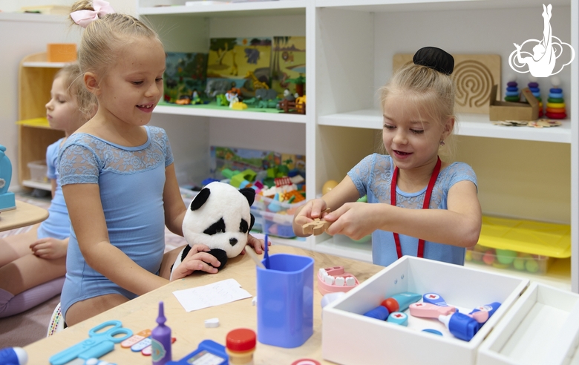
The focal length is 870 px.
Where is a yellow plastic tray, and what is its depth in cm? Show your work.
Position in the image: (526, 237)
Endpoints: (481, 230), (570, 242)
Size in the image = sqrt((570 - 481)^2 + (242 - 230)^2) = 90 px
Actual size ≈ 22.7 cm
Depth = focal length * actual size / size in the image = 870 * 22.7 / 90 = 219.4 cm
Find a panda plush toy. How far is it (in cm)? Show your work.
Position in the image: (218, 221)
Endpoints: (171, 274), (245, 188)
Size in the image = sqrt((245 - 171)^2 + (274 - 188)^2) = 113 px
Actual size ≈ 21.3 cm
Depth = focal length * actual size / size in the image = 870 * 21.3 / 113 = 164.0 cm
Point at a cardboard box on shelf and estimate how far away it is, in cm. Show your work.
Position in the image: (513, 107)
Endpoints: (488, 107), (538, 108)
Size in the image = sqrt((538 - 488)^2 + (108 - 107)^2) = 50 px
Actual size ≈ 12.3 cm
Depth = focal length * actual size / size in the image = 870 * 12.3 / 50 = 214.0 cm
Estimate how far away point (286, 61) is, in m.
2.708
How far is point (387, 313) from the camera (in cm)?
137.7
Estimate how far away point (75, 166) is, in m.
1.627
